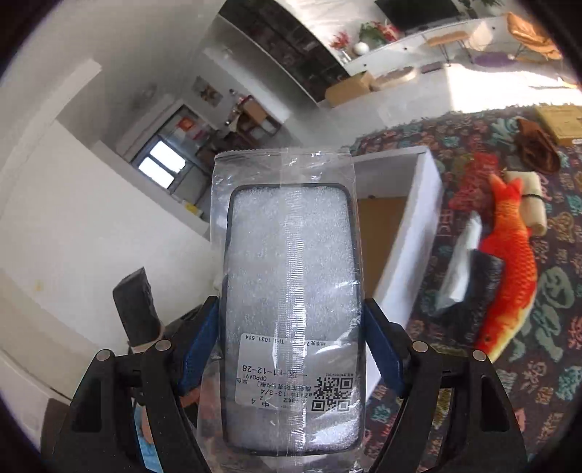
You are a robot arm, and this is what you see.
In camera coordinates, point 306,164 has a depth of 12.9 cm.
The distance from point 420,75 to point 294,405 is 271.0 cm.
Relative to the camera, point 266,62 sits at a depth of 313.8 cm.
Between point 420,75 and point 230,335, the object deeper in the scene is point 420,75.
The segment joining point 266,62 and point 306,164 has a length of 442.8 cm.
The depth at point 294,405 is 8.9 cm.
